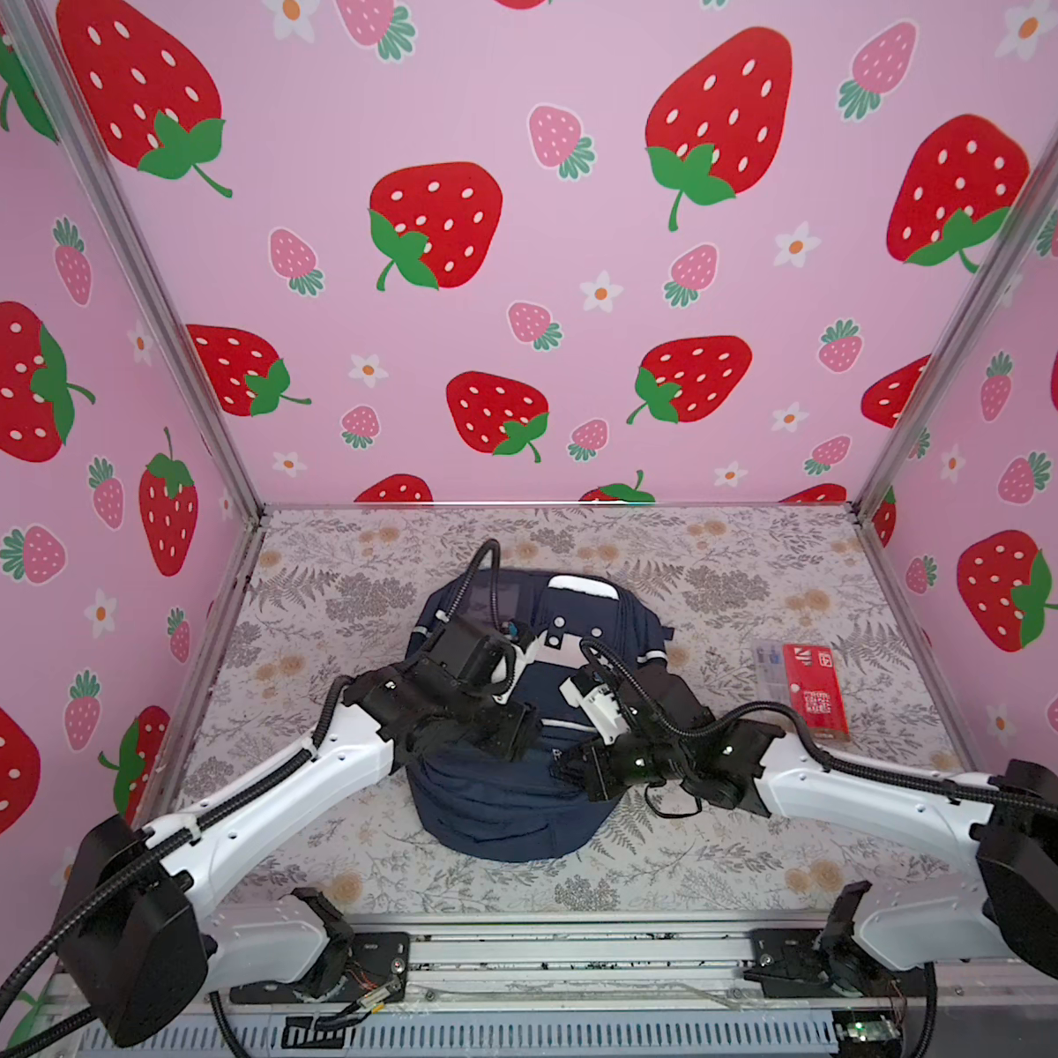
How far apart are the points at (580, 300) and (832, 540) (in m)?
0.646
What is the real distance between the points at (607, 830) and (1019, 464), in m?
0.758
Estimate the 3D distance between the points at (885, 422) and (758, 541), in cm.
29.8
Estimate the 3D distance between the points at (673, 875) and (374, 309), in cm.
89.8
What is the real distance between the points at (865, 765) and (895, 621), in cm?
65.4
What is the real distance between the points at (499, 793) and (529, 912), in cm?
15.4
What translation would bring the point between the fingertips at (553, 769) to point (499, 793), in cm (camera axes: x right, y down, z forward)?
-6.7, 2.8, -0.6
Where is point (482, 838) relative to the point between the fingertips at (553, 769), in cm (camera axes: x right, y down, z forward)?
-8.8, 8.5, -0.1
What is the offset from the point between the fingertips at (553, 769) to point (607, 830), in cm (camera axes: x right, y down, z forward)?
7.4, 9.9, 5.7
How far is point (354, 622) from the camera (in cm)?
107.8
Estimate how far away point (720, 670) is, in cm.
102.1
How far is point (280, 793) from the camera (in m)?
0.473
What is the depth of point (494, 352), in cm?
103.7
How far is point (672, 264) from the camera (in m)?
0.932
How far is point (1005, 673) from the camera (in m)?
0.912
